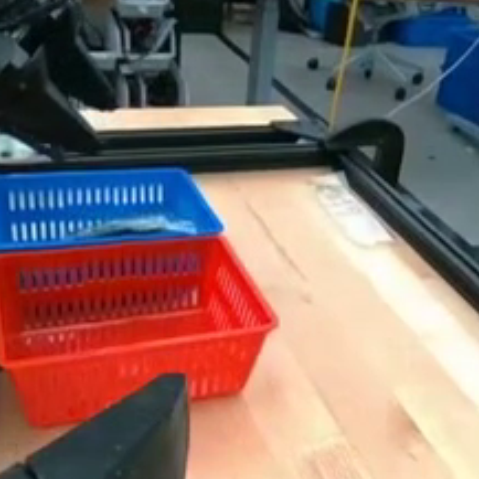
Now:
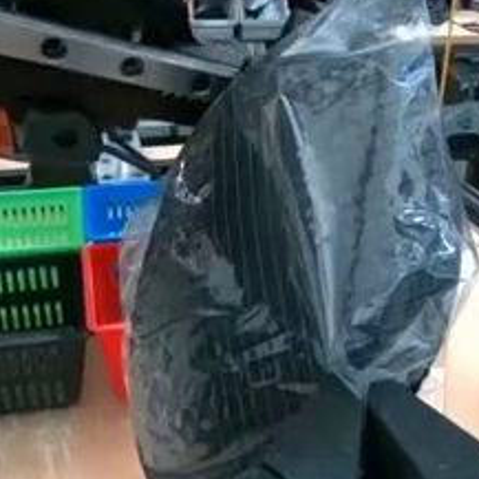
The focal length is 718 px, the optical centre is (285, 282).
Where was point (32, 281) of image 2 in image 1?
out of view
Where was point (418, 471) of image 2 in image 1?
on the gripper
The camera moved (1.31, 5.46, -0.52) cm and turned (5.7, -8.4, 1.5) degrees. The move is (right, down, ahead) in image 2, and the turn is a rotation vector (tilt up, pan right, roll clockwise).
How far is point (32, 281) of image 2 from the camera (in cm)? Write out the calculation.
Match in image 1: out of view, so can't triangulate
Estimated depth ≈ 45.1 cm
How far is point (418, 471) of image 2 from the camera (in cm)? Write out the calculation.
Match in image 1: it moves with the camera, so can't triangulate
Estimated depth ≈ 7.3 cm
